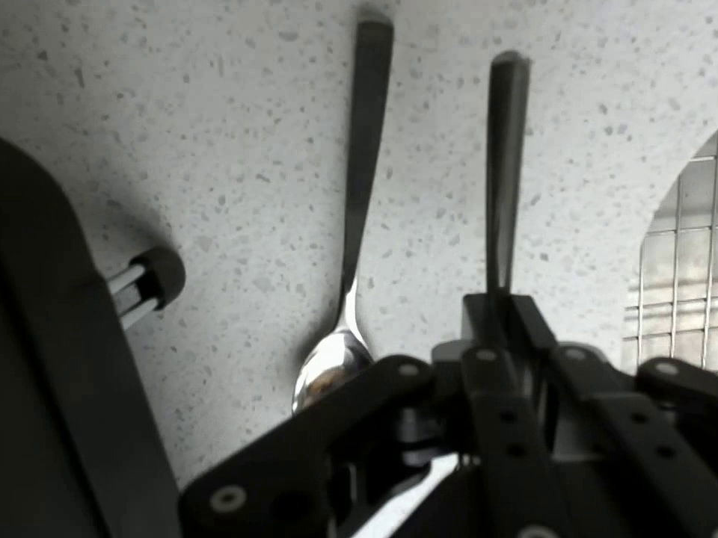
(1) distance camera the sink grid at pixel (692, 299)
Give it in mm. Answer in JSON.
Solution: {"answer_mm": 426}
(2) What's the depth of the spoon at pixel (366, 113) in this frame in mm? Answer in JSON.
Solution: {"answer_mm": 184}
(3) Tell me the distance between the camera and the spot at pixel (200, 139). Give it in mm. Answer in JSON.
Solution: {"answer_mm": 192}
